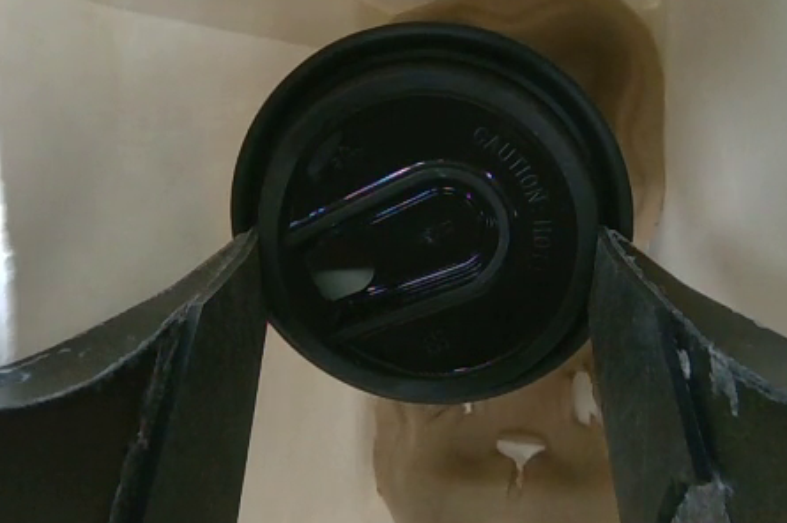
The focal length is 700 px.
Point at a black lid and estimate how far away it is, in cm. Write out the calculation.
Pixel: (428, 175)
Opposite edges: (354, 383), (501, 37)
Span in pixels = √((501 − 354)² + (383 − 37)²) = 376 px
Actual span ≈ 7.8 cm
Depth = focal length × actual span / span in pixels = 700 × 7.8 / 376 = 14.5 cm
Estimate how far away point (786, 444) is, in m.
0.06
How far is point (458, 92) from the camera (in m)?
0.14
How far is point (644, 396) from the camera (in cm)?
10.4
